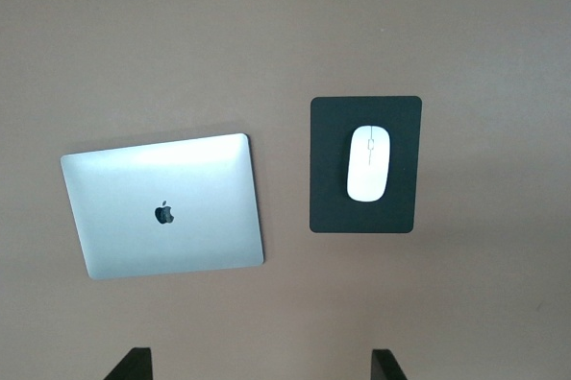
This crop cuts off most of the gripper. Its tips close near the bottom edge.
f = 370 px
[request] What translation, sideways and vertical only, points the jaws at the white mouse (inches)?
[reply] 5.3in to the right; 5.8in up
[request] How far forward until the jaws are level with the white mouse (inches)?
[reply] 15.6in
